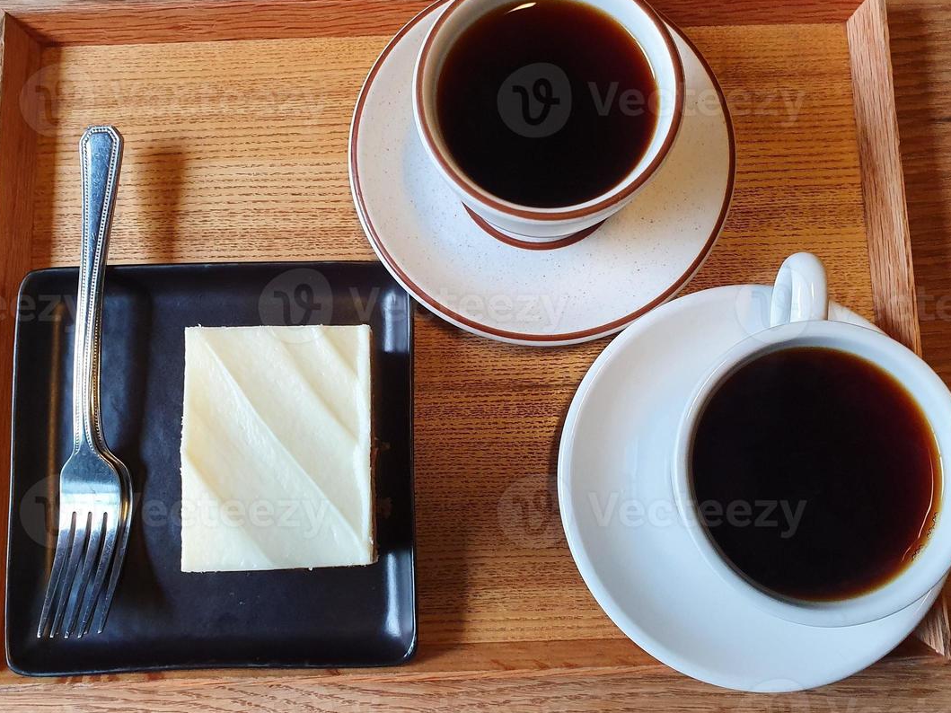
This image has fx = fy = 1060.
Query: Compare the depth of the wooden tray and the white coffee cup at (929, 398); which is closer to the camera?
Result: The white coffee cup is nearer.
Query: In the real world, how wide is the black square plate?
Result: That'd be about 15.6 cm.
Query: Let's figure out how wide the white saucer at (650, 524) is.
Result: The white saucer at (650, 524): about 13.3 cm.
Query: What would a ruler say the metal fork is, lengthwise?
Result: About 18.9 cm.
